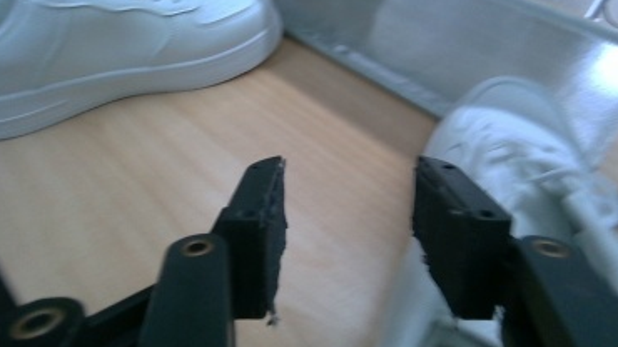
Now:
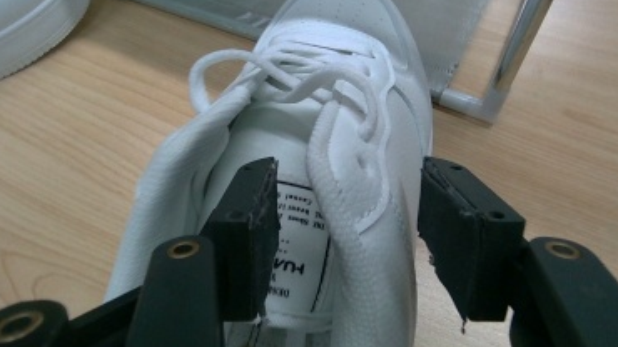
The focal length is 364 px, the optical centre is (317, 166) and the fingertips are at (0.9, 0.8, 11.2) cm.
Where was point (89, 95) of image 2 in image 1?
[272, 119]
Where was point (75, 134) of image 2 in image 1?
[261, 148]
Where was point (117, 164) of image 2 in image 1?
[295, 185]
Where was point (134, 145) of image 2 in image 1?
[310, 171]
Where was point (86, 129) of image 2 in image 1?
[269, 146]
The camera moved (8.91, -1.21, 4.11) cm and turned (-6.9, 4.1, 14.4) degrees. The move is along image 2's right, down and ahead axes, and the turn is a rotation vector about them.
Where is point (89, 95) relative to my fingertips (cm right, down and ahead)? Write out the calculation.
In image 1: (272, 119)
Lens distortion: small
Corrected for the turn = (272, 119) rotated by (6.9, -4.1, -14.4) degrees = (228, 90)
Parallax in x = 228 - 89 = 139 px
Pixels from centre = 228 - 317 = -89 px
Depth = (focal length · move right - pixels from centre · move ahead) / parallax = (364 · 8.91 - (-89) · 4.11) / 139 = (3243.24 - (-365.79)) / 139 = 3609.03 / 139 = 26.0 cm
Right of the camera ≈ -16.5 cm
Down from the camera ≈ -5.1 cm
Offset = (right, down, depth) - fingertips = (-16.5, -5.1, 26.0) - (0.9, 0.8, 11.2) = (-17.4, -5.9, 14.8) cm
Between the fingers? no
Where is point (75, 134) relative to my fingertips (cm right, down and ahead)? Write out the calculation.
In image 1: (261, 148)
Lens distortion: small
Corrected for the turn = (261, 148) rotated by (6.9, -4.1, -14.4) degrees = (225, 122)
Parallax in x = 225 - 75 = 150 px
Pixels from centre = 225 - 317 = -92 px
Depth = (focal length · move right - pixels from centre · move ahead) / parallax = (364 · 8.91 - (-92) · 4.11) / 150 = (3243.24 - (-378.12)) / 150 = 3621.36 / 150 = 24.1 cm
Right of the camera ≈ -16.2 cm
Down from the camera ≈ -2.1 cm
Offset = (right, down, depth) - fingertips = (-16.2, -2.1, 24.1) - (0.9, 0.8, 11.2) = (-17.1, -2.9, 12.9) cm
Between the fingers? no
